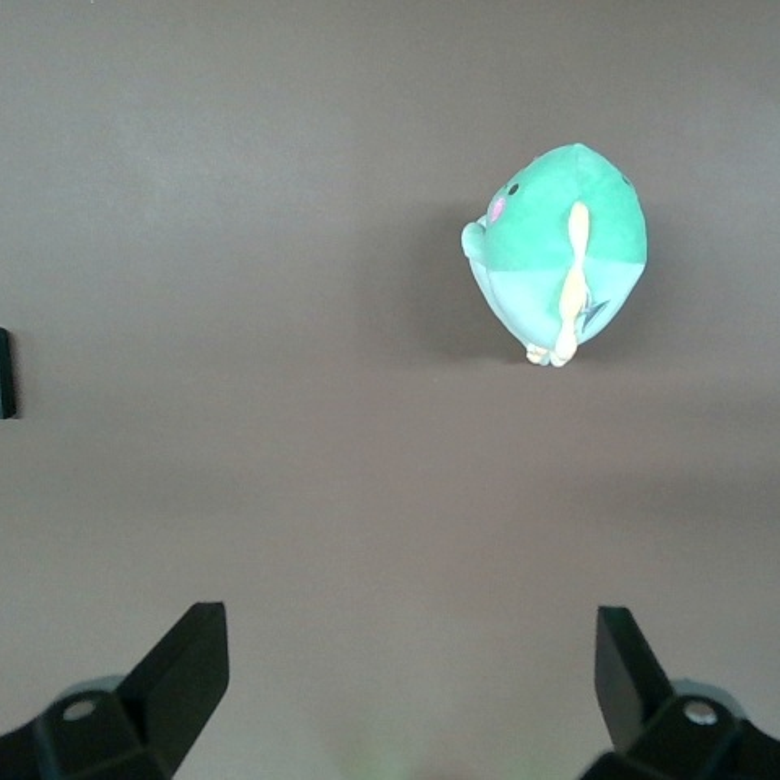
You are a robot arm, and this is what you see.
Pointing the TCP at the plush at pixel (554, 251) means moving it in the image up.
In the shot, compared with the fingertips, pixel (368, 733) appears lower.
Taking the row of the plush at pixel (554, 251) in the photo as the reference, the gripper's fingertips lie below it.
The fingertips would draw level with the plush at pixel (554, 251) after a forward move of 22 centimeters.
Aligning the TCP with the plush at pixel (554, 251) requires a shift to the right.
